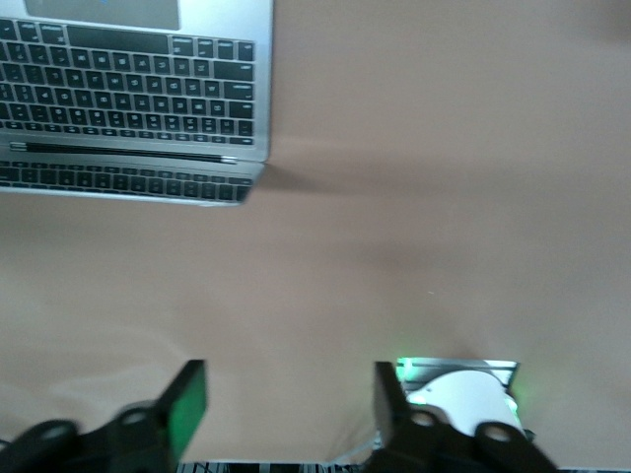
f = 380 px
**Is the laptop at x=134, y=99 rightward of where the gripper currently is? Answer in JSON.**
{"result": false}

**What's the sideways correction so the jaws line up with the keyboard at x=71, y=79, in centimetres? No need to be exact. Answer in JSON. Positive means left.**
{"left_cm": 23}

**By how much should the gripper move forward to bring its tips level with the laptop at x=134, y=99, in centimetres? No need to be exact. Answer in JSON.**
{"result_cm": 24}

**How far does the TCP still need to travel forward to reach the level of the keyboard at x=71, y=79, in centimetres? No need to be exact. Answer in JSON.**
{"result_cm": 23}

